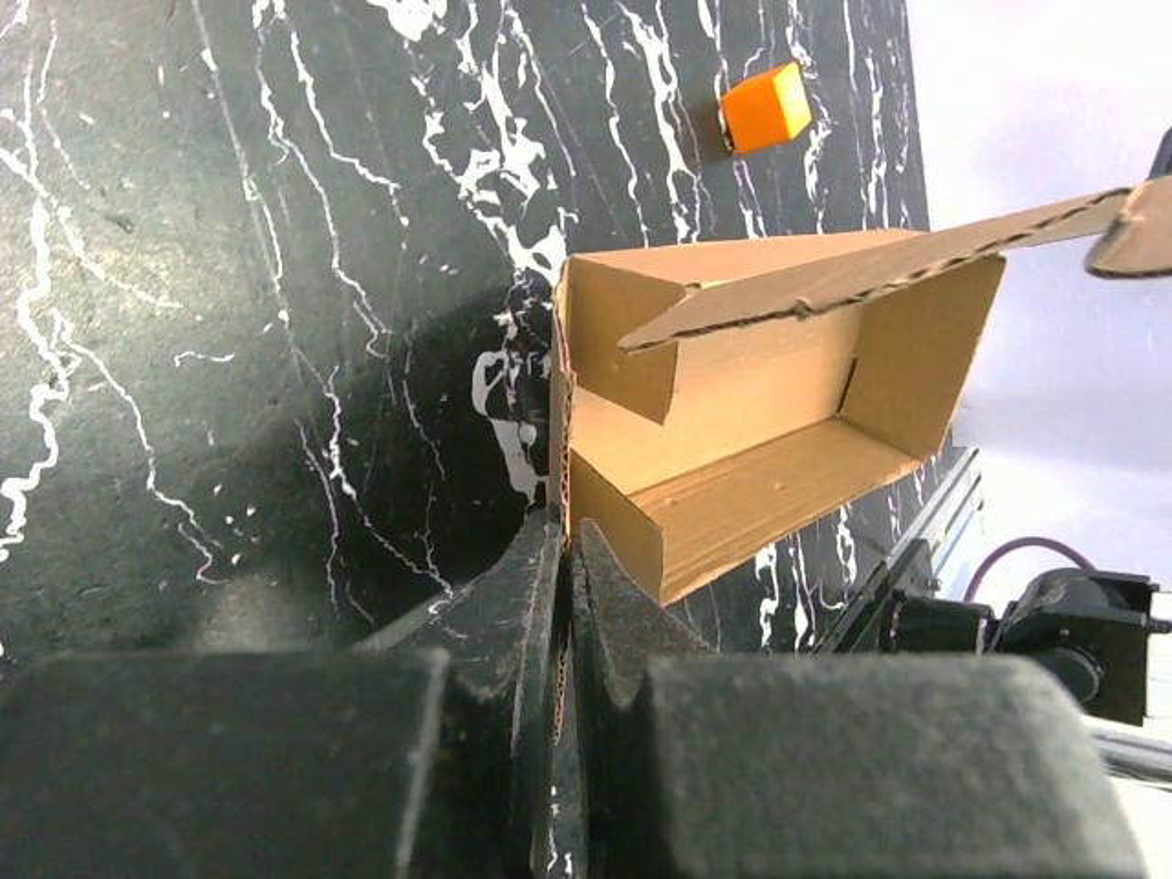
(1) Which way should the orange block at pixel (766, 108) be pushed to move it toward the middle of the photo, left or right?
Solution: Left
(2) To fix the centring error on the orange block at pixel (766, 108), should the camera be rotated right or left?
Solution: Right
